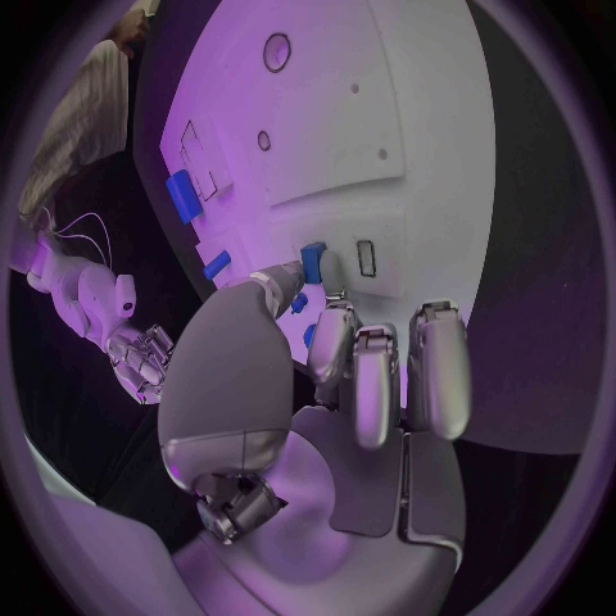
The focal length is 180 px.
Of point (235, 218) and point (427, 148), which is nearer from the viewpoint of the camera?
point (427, 148)

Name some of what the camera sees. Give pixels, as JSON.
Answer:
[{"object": "board", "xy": [385, 116]}]

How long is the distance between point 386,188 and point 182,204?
23.2 centimetres

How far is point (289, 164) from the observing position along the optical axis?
107mm

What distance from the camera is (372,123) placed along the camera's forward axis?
0.226ft

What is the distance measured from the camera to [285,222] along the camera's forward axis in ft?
0.47

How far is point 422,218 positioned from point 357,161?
4.7 centimetres

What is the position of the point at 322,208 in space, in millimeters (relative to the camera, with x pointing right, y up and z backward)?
(9, 59, -120)

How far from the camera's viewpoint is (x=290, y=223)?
5.53 inches

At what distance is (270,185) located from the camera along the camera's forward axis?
12.5 cm

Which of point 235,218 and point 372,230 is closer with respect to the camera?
point 372,230

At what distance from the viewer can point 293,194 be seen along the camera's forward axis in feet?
0.39

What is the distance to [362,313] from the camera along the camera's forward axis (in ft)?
0.53

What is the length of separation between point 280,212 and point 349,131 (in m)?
0.08

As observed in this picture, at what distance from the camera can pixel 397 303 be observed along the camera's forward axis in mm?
132

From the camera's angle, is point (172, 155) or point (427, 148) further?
point (172, 155)

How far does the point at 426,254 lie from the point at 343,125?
82 mm

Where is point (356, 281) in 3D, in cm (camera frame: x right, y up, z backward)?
(3.6, 1.7, -13.6)
